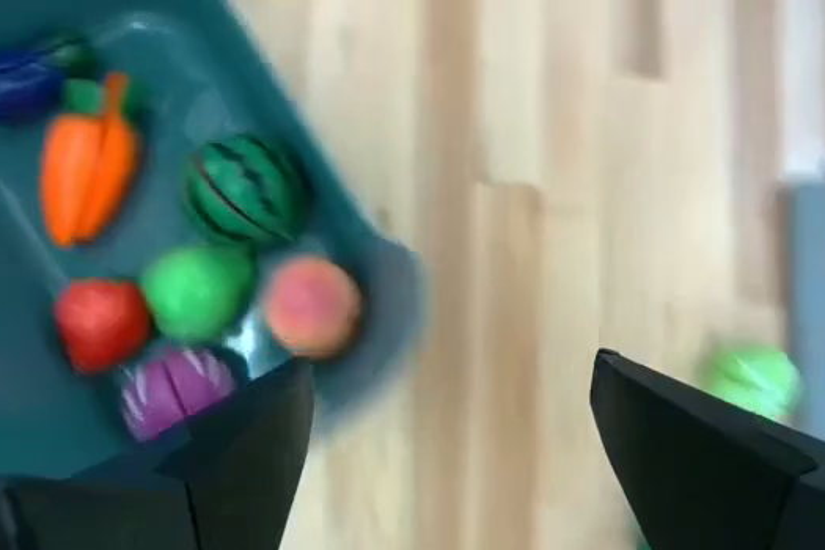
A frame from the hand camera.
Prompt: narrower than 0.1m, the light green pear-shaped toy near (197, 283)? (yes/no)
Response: yes

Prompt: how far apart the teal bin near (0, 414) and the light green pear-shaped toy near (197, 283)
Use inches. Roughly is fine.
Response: around 4in

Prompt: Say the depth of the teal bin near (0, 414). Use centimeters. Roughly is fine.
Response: around 21cm

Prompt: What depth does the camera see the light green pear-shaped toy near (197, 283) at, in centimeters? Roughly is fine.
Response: around 25cm

